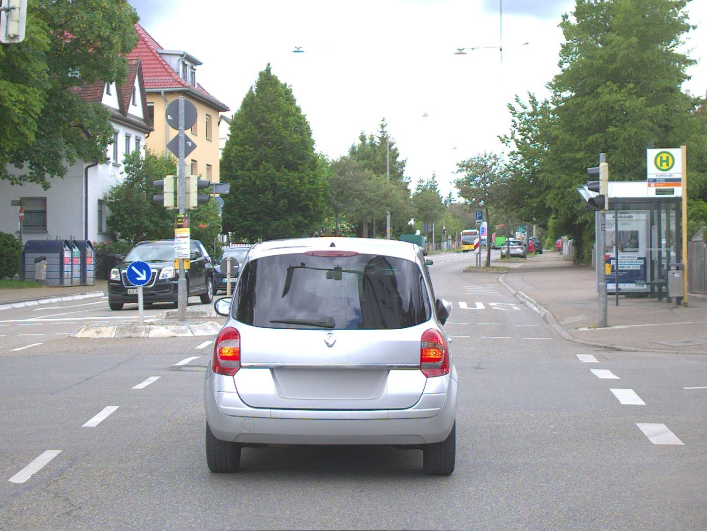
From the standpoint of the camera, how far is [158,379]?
1773cm

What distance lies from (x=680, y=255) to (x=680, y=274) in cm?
45

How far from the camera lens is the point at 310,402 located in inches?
365

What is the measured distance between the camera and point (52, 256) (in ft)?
173

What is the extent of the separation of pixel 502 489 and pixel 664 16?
60213mm

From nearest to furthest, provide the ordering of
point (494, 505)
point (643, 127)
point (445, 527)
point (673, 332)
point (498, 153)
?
point (445, 527) < point (494, 505) < point (673, 332) < point (643, 127) < point (498, 153)

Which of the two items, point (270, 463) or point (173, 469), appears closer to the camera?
point (270, 463)

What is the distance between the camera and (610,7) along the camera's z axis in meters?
72.9

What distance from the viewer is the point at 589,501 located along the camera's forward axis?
375 inches

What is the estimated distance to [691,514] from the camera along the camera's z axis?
29.6ft

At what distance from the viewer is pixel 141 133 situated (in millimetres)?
68348

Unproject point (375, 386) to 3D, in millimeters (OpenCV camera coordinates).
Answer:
(132, 729, 9208)

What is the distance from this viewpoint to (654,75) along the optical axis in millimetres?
67694

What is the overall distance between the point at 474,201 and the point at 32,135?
29.8m

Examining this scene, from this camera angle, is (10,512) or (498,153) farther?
(498,153)

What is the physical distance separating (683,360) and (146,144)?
49.9m

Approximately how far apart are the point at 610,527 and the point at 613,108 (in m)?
61.1

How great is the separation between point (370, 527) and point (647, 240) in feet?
99.0

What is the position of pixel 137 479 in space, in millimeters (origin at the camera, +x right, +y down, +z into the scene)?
(-1447, 1426, 10148)

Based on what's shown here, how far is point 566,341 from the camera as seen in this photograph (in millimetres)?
26341

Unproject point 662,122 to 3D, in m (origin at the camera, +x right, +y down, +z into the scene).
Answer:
(14.06, -6.44, 68.98)

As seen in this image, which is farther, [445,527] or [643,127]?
[643,127]

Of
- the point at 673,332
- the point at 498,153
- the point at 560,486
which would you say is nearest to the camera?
the point at 560,486
